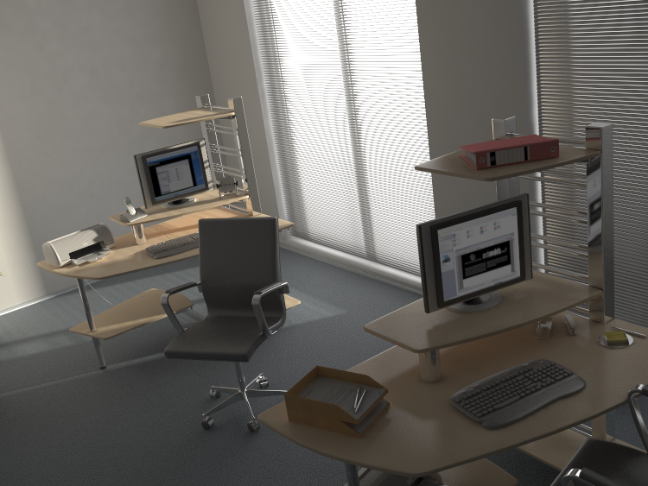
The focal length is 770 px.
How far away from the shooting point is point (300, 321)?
17.6 ft

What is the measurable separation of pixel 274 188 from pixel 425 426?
4302 millimetres

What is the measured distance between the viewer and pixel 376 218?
582cm

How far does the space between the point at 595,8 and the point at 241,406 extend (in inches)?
112

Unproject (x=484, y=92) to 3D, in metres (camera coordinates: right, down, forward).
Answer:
(0.93, -0.87, 4.49)

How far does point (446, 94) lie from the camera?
4.74 meters

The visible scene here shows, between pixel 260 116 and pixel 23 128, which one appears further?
pixel 260 116

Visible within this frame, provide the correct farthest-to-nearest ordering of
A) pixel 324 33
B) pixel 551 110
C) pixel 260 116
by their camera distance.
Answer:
1. pixel 260 116
2. pixel 324 33
3. pixel 551 110

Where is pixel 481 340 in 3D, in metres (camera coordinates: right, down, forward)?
(0.66, 0.41, 3.23)

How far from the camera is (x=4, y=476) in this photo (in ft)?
13.3

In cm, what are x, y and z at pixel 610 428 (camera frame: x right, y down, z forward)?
(126, 82, 341)

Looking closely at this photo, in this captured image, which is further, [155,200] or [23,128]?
[23,128]

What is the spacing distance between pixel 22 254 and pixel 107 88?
1.57 metres

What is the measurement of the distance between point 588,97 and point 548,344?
156cm

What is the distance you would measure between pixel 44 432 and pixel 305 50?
10.9 feet

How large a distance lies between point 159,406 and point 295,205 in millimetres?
2615

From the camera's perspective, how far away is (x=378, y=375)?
307 cm

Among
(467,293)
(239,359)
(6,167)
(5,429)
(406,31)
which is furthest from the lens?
(6,167)

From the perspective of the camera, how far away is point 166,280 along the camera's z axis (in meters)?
6.54

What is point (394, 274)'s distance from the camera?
5.81m

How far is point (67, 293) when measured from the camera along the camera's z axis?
258 inches

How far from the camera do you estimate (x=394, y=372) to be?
307cm

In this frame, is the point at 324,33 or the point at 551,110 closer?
the point at 551,110
